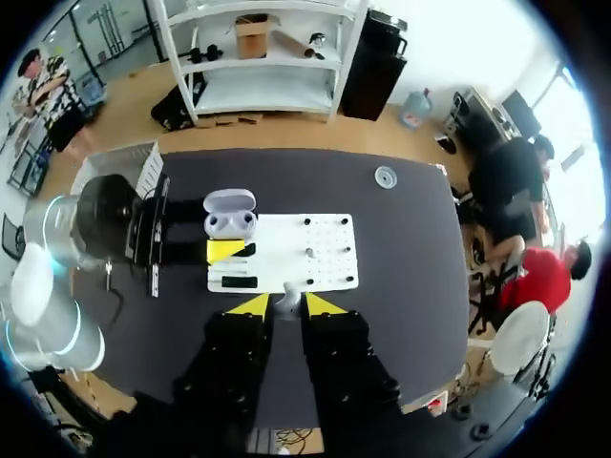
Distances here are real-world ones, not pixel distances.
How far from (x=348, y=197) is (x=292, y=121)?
1315 mm

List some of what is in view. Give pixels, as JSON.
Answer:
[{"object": "earbud", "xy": [287, 295]}]

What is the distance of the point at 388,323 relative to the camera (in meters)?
0.360

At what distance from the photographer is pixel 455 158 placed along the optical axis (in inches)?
62.76

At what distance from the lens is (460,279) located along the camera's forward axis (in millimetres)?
402

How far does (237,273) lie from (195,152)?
1.105 ft

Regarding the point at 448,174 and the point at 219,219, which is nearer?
the point at 219,219

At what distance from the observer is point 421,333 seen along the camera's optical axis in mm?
352

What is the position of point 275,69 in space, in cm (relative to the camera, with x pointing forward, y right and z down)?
(147.1, -17.2, -142.8)

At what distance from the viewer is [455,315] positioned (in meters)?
0.368

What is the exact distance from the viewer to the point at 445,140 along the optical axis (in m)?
1.614

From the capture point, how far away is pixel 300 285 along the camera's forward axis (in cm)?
37.2

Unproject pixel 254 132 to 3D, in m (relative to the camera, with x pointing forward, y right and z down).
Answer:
(1.440, -0.307, -0.706)

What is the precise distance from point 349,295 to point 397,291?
0.381ft

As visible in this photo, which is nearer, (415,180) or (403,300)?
(403,300)

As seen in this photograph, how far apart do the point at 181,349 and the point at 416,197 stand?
0.673 m

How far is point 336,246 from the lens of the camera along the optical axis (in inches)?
15.86

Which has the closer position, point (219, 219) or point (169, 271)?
point (219, 219)
